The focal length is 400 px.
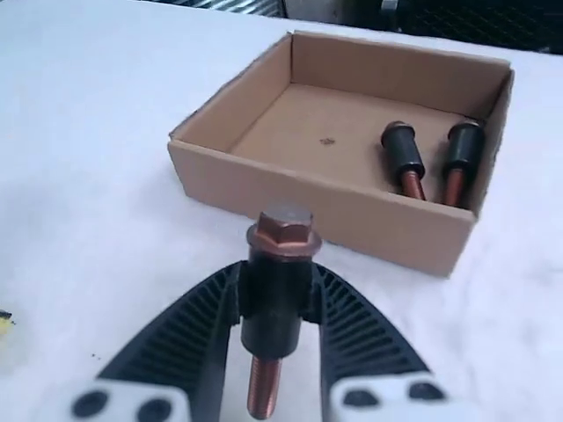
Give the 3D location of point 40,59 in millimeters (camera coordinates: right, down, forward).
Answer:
(-239, -144, 377)

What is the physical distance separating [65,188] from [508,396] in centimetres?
25.5

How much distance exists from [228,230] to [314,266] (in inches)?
3.87

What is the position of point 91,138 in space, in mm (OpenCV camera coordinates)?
(-141, -51, 281)

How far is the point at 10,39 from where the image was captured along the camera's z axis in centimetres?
41.8

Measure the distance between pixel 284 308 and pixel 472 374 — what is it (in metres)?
0.089

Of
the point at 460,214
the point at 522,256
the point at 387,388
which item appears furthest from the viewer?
the point at 522,256

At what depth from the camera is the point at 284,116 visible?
279mm

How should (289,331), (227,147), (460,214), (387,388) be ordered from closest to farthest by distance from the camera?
(387,388)
(289,331)
(460,214)
(227,147)

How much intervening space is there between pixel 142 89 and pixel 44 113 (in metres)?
0.075

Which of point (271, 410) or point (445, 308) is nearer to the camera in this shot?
point (271, 410)

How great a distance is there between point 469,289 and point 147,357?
0.146 m

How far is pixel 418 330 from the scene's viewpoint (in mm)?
168

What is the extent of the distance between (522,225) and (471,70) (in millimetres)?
112

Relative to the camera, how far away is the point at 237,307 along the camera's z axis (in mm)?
114

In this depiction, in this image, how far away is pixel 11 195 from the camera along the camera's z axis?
24.5cm

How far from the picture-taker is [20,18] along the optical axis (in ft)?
1.513

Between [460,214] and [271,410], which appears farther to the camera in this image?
[460,214]

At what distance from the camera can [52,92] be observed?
33.0 cm

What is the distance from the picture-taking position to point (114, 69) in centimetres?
35.2

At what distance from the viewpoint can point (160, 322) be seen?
9.7 centimetres

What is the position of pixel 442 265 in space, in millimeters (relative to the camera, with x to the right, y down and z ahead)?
(67, 24, 178)

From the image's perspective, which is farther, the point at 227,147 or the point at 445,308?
the point at 227,147
